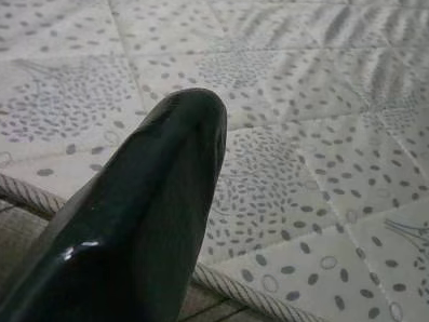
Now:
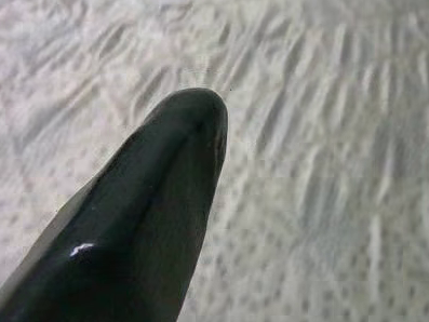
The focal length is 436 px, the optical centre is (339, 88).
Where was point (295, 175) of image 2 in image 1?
[362, 63]
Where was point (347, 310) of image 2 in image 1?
[417, 166]
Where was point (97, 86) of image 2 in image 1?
out of view
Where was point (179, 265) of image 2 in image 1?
on the gripper
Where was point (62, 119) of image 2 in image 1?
out of view
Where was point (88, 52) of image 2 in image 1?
out of view
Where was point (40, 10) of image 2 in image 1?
out of view
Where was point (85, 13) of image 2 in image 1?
out of view
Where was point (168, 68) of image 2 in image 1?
out of view
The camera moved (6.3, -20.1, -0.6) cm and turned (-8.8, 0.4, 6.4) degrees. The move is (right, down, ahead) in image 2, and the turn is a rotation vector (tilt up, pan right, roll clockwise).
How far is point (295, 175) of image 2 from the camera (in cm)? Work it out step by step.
In image 1: (362, 63)
Lens distortion: small
Without the rotation = (362, 63) rotated by (8.8, -0.4, -6.4) degrees = (353, -7)
Parallax in y = -7 - 175 = -182 px
Pixels from centre = -7 - 88 = -95 px
Depth = (focal length × move down - pixels from centre × move ahead) / parallax = (436 × (-20.1) - (-95) × (-0.6)) / (-182) = (-8763.6 - 57) / (-182) = -8820.6 / (-182) = 48.5 cm
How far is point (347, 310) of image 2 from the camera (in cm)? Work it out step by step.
In image 1: (417, 166)
Lens distortion: small
Without the rotation = (417, 166) rotated by (8.8, -0.4, -6.4) degrees = (417, 89)
Parallax in y = 89 - 310 = -221 px
Pixels from centre = 89 - 88 = 1 px
Depth = (focal length × move down - pixels from centre × move ahead) / parallax = (436 × (-20.1) - 1 × (-0.6)) / (-221) = (-8763.6 - (-0.6)) / (-221) = -8763 / (-221) = 39.7 cm
